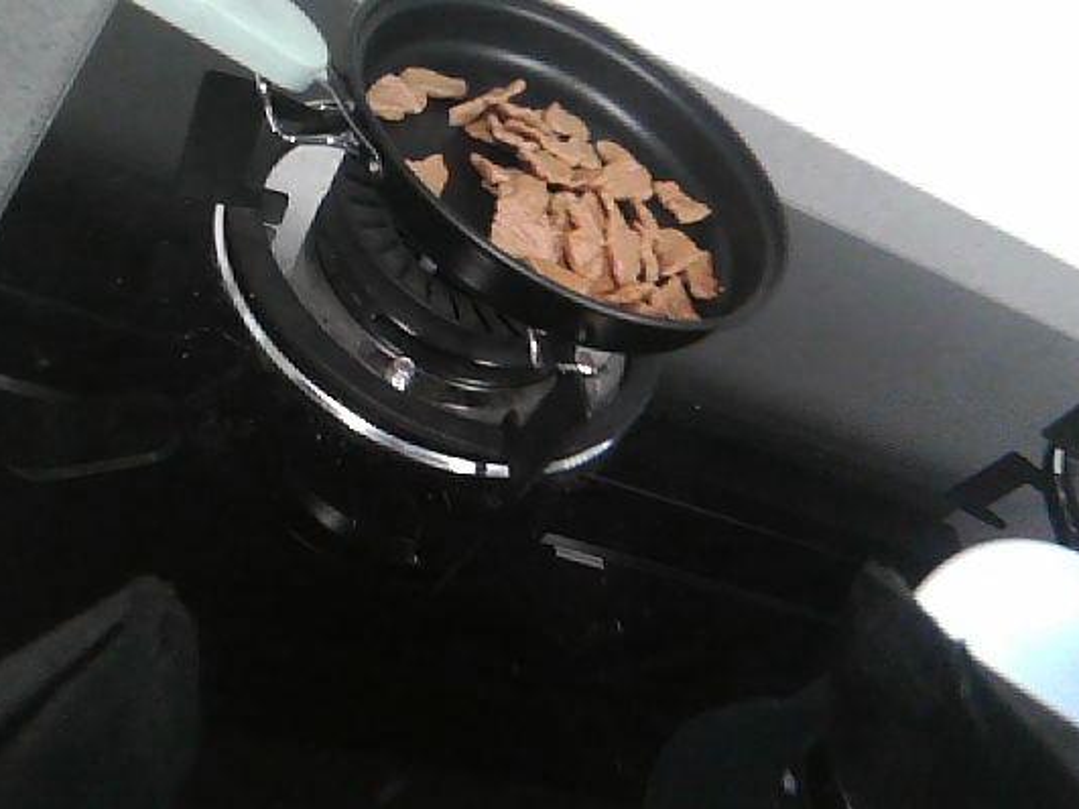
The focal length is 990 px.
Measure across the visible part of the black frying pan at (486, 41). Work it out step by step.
True span: about 15.5 cm
Opposite edges: (348, 36), (761, 302)
Span in pixels = sqrt((761 - 348)^2 + (302 - 36)^2) = 491 px
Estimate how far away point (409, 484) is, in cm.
32.5
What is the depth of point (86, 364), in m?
0.29
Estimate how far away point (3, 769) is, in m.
0.07
